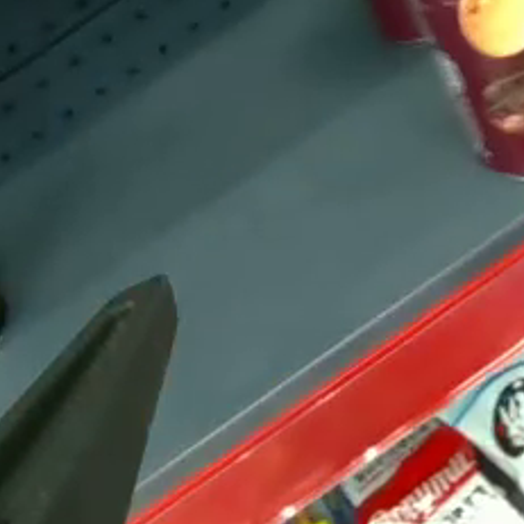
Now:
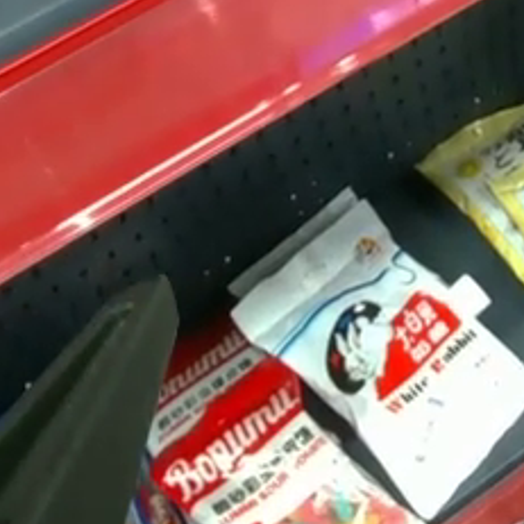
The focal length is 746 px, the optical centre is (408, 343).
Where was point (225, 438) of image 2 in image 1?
[415, 493]
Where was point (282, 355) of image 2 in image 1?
[456, 424]
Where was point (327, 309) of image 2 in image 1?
[491, 386]
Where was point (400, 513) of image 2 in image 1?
out of view
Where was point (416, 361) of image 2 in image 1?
out of view
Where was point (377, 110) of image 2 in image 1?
out of view
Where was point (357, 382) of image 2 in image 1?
[519, 447]
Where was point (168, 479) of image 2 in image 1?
out of view
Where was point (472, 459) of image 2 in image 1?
out of view
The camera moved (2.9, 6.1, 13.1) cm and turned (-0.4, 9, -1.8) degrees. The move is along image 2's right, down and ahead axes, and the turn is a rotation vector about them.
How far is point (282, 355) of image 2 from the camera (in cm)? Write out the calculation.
Match in image 1: (456, 424)
Lens distortion: small
With the camera's turn undone = (456, 424) rotated by (0.4, -9, 1.8) degrees = (336, 419)
Parallax in y = 419 − 355 = 64 px
Pixels from centre = 419 − 343 = 76 px
Depth = (focal length × move down − pixels from centre × move ahead) / parallax = (746 × 6.1 − 76 × 13.1) / 64 = (4550.6 − 995.6) / 64 = 3555 / 64 = 55.5 cm
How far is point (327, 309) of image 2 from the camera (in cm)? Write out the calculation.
Match in image 1: (491, 386)
Lens distortion: small
With the camera's turn undone = (491, 386) rotated by (0.4, -9, 1.8) degrees = (372, 381)
Parallax in y = 381 − 309 = 72 px
Pixels from centre = 381 − 343 = 38 px
Depth = (focal length × move down − pixels from centre × move ahead) / parallax = (746 × 6.1 − 38 × 13.1) / 72 = (4550.6 − 497.8) / 72 = 4052.8 / 72 = 56.3 cm
